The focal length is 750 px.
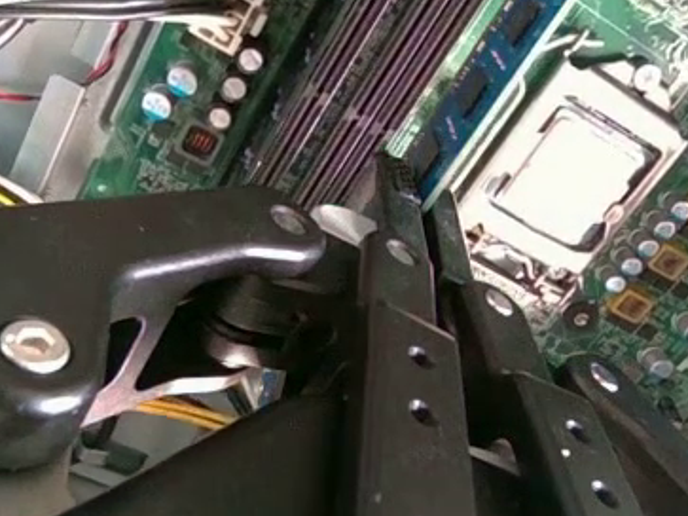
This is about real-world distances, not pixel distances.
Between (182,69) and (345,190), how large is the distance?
0.183 feet

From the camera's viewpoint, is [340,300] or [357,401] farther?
[340,300]

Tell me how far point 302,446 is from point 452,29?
0.460 ft

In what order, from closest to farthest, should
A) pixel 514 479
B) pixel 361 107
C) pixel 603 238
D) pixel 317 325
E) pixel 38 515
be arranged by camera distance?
pixel 38 515 → pixel 514 479 → pixel 317 325 → pixel 361 107 → pixel 603 238

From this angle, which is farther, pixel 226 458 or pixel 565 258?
pixel 565 258

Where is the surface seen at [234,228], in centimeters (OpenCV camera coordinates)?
(-1.6, -0.4, 10.8)

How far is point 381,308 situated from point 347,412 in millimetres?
21

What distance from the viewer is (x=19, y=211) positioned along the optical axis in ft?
0.294

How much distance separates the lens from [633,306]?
0.235 meters

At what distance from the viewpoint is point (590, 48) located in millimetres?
199

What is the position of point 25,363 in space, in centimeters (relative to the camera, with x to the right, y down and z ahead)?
(-3.0, 1.0, 7.1)

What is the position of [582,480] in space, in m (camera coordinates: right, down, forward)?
(0.027, 0.025, 0.085)

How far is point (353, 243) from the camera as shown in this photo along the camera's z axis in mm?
134

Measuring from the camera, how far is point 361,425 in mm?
81

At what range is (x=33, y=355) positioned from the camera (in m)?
0.072

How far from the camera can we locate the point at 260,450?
80 mm

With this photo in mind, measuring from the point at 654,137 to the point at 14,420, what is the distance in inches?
7.41

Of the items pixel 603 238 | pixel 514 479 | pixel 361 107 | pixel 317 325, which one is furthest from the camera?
pixel 603 238

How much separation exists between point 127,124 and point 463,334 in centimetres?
12.8

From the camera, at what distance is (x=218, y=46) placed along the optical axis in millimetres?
175

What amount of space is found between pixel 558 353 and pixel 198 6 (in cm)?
16.1

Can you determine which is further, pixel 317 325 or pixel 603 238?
pixel 603 238

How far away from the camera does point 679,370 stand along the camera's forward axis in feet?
0.842
